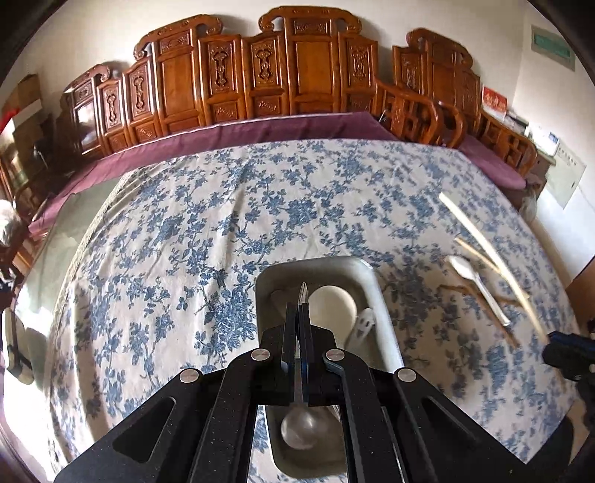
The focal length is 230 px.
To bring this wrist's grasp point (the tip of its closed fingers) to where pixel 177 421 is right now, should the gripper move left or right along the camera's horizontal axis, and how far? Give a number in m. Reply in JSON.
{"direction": "left", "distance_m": 0.033}

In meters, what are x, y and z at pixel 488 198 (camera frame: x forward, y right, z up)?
(0.416, 0.484, 0.138)

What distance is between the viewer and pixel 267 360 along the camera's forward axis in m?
0.077

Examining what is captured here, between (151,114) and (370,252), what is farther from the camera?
(151,114)

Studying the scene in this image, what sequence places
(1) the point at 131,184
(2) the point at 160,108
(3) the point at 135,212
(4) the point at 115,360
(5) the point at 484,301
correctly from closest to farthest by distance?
(4) the point at 115,360, (5) the point at 484,301, (3) the point at 135,212, (1) the point at 131,184, (2) the point at 160,108

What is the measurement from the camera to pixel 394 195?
0.400 metres

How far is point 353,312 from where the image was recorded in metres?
0.238

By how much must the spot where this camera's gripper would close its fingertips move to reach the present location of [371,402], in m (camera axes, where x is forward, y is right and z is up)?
(-0.077, 0.022, -0.009)

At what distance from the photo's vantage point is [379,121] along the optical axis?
94.7 centimetres

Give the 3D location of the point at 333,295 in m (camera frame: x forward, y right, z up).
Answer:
(0.245, 0.039, -0.047)

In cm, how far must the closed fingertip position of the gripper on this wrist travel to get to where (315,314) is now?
11.2

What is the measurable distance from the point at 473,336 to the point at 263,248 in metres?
0.323

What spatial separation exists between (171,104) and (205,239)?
108.5 centimetres

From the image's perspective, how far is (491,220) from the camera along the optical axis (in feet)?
1.197

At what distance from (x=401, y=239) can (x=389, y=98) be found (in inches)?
36.99

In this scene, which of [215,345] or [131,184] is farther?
[131,184]

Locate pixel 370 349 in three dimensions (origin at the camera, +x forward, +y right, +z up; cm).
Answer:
(22.8, 8.1, -10.6)

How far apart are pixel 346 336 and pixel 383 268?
119 mm

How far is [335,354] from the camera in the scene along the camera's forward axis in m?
0.080

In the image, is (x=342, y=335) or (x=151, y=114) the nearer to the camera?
(x=342, y=335)

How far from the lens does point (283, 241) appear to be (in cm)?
32.9

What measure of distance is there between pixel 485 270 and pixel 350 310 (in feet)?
0.870

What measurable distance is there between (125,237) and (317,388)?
1.450 ft

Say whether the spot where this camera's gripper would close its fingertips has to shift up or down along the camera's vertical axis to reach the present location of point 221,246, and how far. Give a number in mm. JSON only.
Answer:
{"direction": "up", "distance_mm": 45}

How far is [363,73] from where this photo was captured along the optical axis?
889 millimetres

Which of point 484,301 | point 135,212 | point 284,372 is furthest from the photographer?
point 135,212

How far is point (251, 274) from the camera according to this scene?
293 mm
